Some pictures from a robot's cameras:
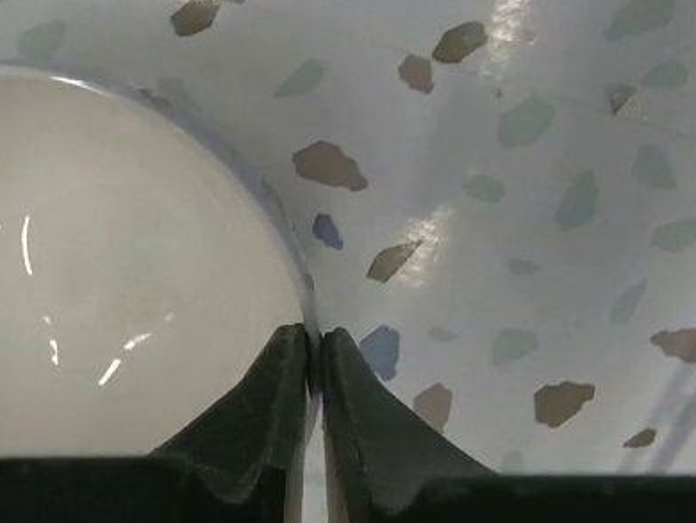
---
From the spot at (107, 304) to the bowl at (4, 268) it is three centimetres.
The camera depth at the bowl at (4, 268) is eighteen centimetres.
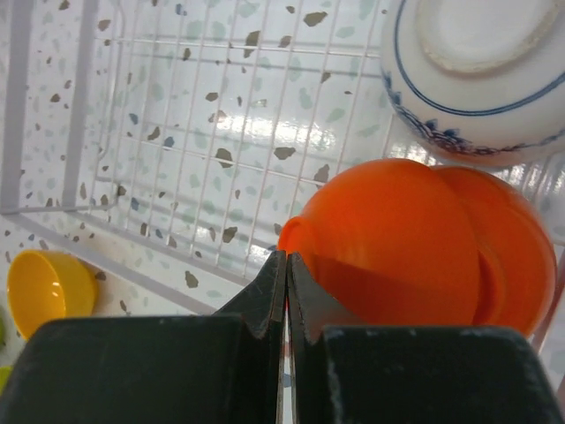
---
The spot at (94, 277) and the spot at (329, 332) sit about forty-five centimetres from each other.
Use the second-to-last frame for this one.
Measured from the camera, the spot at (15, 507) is four centimetres away.
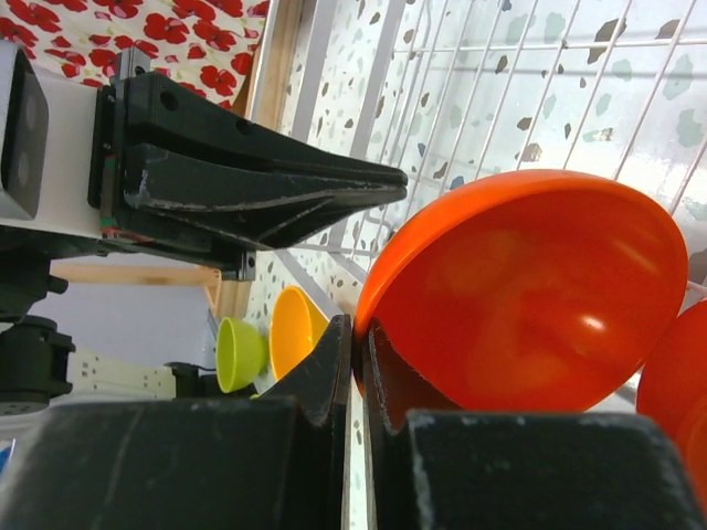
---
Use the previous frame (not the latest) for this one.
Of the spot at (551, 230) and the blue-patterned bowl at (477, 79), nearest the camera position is the blue-patterned bowl at (477, 79).
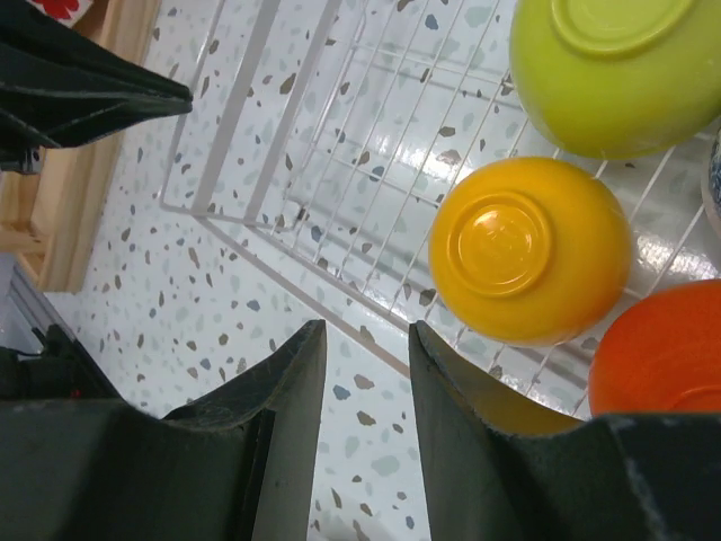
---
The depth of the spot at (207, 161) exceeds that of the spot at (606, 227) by thirty-one centimetres.
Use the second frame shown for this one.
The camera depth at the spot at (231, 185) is thirty-two centimetres.
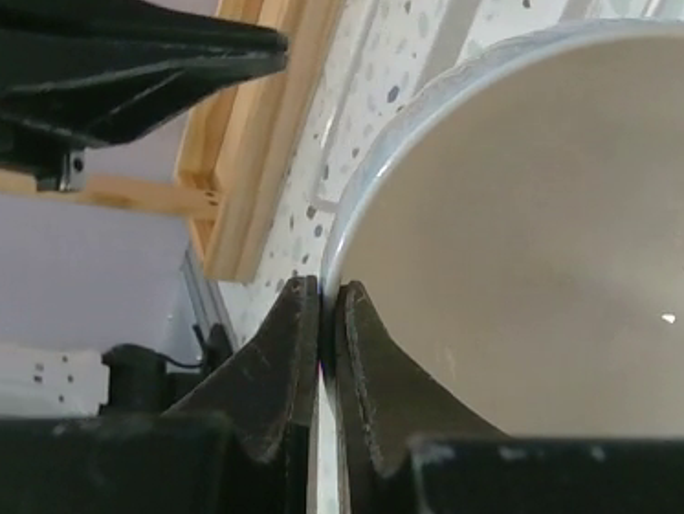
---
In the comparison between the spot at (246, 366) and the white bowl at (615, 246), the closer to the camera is the spot at (246, 366).
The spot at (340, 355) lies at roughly ten centimetres from the camera.
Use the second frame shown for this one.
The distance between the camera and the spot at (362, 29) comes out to twenty-six centimetres.
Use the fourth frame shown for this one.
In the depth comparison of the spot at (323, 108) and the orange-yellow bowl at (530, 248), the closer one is the orange-yellow bowl at (530, 248).
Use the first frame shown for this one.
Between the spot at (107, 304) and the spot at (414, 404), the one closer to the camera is the spot at (414, 404).
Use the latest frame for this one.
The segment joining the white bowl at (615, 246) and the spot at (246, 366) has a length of eleven centimetres.
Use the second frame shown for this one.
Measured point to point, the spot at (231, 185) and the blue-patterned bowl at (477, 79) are twenty-three centimetres apart.
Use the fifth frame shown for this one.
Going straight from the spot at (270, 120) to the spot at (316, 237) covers twelve centimetres.
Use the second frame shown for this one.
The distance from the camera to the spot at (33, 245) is forty-seven centimetres.
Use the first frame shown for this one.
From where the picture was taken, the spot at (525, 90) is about eighteen centimetres away.
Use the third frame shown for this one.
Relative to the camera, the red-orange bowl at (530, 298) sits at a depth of eighteen centimetres.
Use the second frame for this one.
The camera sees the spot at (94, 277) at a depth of forty-one centimetres.
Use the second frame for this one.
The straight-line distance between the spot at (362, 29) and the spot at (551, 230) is nineteen centimetres.
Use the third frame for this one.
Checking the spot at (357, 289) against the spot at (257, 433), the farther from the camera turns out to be the spot at (357, 289).
